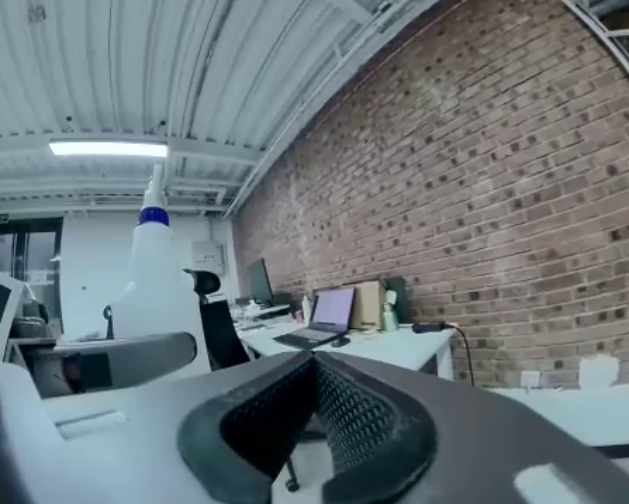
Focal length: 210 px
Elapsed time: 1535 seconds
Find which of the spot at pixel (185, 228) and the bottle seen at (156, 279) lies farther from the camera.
The spot at pixel (185, 228)
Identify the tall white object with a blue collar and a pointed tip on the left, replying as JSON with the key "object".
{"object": "bottle"}
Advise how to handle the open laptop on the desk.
Close the lid gently before lifting
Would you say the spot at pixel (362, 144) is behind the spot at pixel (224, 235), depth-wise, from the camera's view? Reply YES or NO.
NO
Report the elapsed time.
1535 seconds
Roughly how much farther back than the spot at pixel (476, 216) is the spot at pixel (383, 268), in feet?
1.4 ft
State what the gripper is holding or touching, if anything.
The gripper does not appear to be holding anything.
